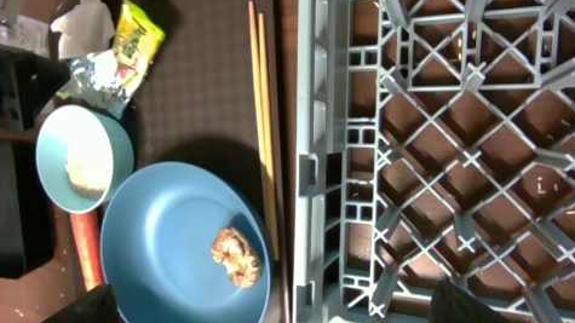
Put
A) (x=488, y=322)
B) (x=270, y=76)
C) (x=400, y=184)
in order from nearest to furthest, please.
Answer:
(x=488, y=322) → (x=400, y=184) → (x=270, y=76)

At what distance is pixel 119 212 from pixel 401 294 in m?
0.293

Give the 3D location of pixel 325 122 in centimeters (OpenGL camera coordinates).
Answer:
(2.9, 3.0, -30.5)

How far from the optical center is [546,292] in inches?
12.08

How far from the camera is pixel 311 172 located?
0.288 m

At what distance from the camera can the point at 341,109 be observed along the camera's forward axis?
13.16 inches

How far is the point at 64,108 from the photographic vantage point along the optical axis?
42.2 centimetres

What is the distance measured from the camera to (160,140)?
0.435m

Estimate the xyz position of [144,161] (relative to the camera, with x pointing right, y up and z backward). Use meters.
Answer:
(-0.164, 0.000, -0.446)

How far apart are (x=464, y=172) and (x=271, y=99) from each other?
182mm

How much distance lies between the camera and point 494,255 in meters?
0.303

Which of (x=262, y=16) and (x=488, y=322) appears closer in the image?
(x=488, y=322)

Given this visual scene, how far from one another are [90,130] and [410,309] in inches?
15.31

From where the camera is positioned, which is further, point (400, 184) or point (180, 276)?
point (180, 276)

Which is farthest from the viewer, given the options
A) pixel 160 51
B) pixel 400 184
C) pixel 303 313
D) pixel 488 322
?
pixel 160 51

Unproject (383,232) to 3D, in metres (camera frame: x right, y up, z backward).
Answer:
(0.076, -0.057, -0.314)

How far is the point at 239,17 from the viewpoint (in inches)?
15.40

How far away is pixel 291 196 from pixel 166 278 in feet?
0.595

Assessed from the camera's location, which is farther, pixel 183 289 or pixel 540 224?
pixel 183 289

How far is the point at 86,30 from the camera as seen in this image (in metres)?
0.442

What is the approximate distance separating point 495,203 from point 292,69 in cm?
21.0

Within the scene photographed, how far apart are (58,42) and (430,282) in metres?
0.499

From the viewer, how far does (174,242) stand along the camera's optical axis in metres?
0.433
